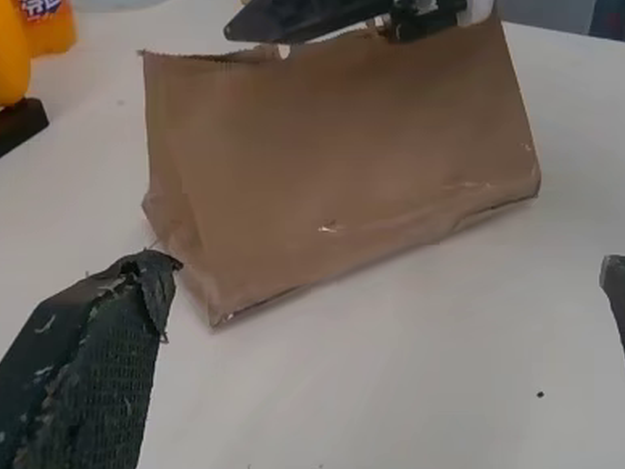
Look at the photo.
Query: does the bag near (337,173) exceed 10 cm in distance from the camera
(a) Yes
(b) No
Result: a
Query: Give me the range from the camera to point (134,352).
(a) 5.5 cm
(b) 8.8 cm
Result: b
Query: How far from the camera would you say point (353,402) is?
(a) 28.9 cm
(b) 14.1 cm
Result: a
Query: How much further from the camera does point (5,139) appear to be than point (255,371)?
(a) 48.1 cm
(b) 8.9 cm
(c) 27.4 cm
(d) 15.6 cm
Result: d
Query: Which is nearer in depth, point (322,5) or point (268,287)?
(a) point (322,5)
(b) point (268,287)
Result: a
